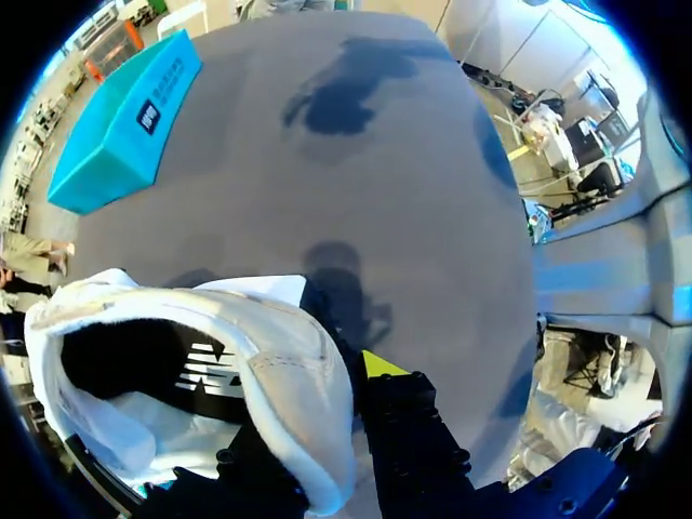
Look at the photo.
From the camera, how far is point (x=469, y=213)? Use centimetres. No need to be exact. around 30 cm
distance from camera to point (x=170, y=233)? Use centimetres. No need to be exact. around 27 cm
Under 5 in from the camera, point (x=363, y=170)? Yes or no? no
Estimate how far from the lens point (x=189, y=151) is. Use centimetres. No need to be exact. around 28 cm
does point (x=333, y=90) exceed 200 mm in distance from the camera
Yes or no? yes
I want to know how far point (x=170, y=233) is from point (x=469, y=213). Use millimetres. around 447 mm
